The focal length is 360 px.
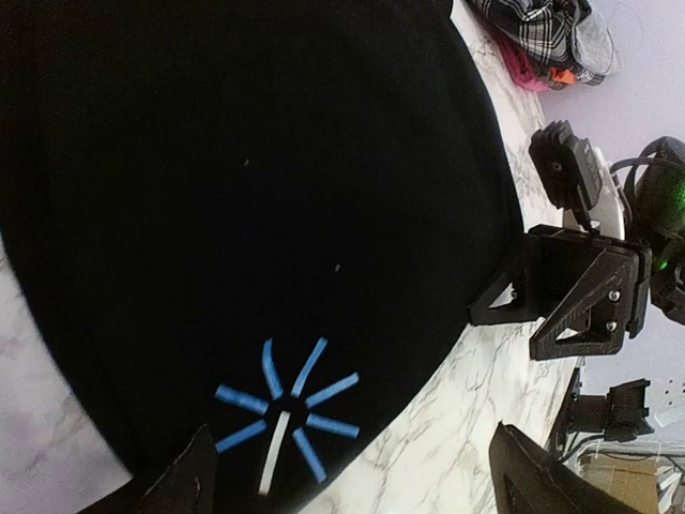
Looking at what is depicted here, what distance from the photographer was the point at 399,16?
0.634ft

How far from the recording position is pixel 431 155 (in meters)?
0.200

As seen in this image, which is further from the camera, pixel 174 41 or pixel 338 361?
pixel 338 361

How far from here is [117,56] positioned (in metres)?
0.085

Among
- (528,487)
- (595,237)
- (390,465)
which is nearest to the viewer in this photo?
(528,487)

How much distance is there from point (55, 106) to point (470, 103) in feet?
0.850

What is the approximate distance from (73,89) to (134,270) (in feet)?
0.191

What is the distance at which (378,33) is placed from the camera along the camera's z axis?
176mm

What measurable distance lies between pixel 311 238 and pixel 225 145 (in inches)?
1.86

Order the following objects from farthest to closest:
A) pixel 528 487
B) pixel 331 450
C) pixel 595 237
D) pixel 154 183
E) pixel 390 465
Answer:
pixel 595 237
pixel 390 465
pixel 331 450
pixel 154 183
pixel 528 487

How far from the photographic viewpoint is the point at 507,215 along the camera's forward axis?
272mm

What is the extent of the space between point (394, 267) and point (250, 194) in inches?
3.07

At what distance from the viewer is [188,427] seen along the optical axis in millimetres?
95

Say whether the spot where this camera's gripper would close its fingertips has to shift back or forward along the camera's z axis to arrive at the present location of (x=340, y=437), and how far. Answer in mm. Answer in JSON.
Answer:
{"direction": "forward", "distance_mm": 44}

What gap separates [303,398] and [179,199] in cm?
8.1

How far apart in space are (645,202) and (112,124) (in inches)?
12.58

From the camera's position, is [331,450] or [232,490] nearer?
[232,490]

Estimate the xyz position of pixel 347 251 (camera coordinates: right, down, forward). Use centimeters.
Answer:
(-0.1, -0.5, 14.8)

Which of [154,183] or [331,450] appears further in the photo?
[331,450]

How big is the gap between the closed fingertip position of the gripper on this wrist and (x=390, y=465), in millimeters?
87

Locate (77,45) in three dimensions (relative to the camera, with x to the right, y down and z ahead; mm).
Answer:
(-84, -67, 75)

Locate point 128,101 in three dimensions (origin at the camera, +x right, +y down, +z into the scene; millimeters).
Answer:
(-67, -50, 89)

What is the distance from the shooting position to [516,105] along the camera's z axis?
0.400m

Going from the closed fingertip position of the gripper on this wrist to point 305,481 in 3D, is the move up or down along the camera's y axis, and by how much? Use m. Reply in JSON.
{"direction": "down", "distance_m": 0.030}

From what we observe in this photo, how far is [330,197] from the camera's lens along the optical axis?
14.4 centimetres

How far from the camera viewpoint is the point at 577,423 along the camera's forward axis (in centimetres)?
44.8

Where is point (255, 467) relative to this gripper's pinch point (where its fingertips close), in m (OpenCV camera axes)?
(-0.033, 0.016, 0.014)
